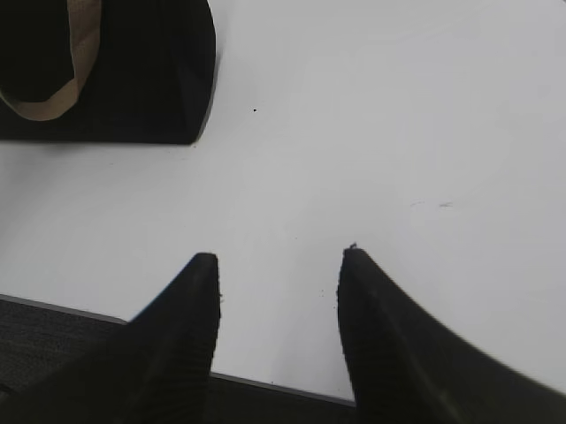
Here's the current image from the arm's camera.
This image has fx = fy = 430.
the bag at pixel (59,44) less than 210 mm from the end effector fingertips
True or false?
false
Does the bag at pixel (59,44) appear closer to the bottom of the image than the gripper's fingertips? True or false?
false
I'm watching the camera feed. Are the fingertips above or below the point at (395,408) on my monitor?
above
